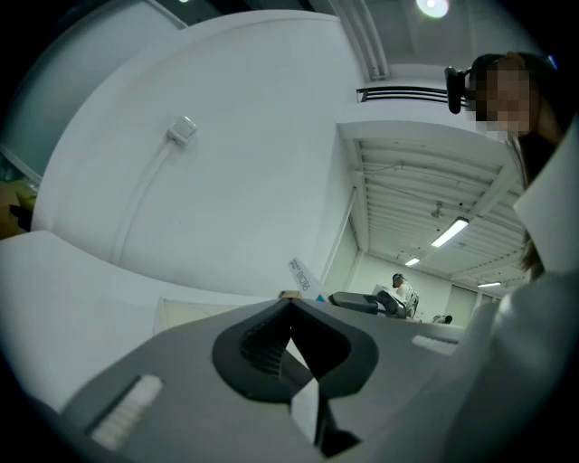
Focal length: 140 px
i need the depth for the spot at (384, 259) Approximately 4.28 m.
Depth estimate for the spot at (405, 254), please. Approximately 3.45 m.
Which has the larger depth value, the spot at (310, 136) or the spot at (411, 193)? The spot at (411, 193).
From the viewpoint of this shot, is the spot at (407, 222) under 1 m away? No.
Report the depth value at the spot at (211, 268). Approximately 0.58 m.
Is the separation between the spot at (364, 223) and the camera under 6 m? Yes.
In three-dimensional space, how far apart are the spot at (364, 223) and the spot at (405, 254)? Approximately 2.09 m.
